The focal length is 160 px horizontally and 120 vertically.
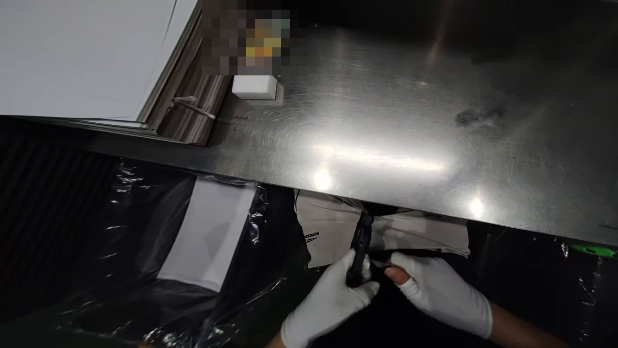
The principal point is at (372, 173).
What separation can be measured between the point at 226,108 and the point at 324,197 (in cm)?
29.8

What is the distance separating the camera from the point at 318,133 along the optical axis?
0.887ft

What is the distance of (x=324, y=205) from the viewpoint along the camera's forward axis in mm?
395

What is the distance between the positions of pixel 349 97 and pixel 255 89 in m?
0.152

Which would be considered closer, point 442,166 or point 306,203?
point 442,166

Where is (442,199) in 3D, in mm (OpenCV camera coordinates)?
(113, 56, 254)

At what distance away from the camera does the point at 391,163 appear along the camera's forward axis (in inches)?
10.28

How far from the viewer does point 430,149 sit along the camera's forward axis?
26.4 cm

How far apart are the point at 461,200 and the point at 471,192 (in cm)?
2.5

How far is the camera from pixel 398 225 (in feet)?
1.267

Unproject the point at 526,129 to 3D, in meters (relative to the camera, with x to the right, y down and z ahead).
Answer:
(0.259, -0.095, 0.264)

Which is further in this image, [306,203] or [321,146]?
[306,203]

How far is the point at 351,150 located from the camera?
265mm

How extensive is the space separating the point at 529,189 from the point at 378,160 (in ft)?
0.833

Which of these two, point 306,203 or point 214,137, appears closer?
point 214,137

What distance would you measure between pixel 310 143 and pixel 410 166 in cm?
17.8

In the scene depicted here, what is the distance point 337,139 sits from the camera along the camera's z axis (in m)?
0.269

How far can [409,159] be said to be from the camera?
26.3 cm

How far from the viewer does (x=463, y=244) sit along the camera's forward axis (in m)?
0.387

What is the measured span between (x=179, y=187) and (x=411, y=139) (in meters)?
0.763

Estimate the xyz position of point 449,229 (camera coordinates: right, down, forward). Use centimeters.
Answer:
(18.2, 17.7, 37.0)
